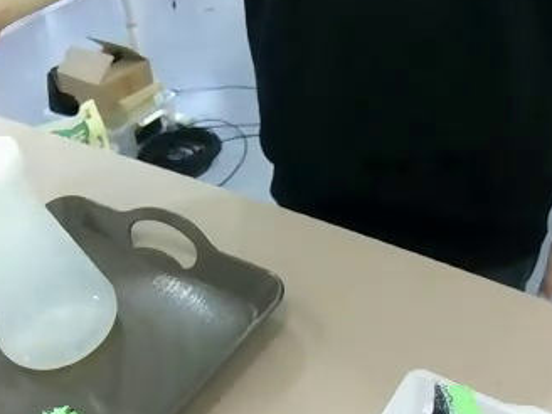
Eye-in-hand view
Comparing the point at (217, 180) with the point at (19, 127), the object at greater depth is the point at (217, 180).
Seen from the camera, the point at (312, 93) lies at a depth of 23 inches.
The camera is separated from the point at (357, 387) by 16 inches.
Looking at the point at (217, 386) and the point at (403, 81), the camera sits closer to the point at (217, 386).
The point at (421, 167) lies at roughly 22 inches from the camera.
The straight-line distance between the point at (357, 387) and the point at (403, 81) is 10 inches.
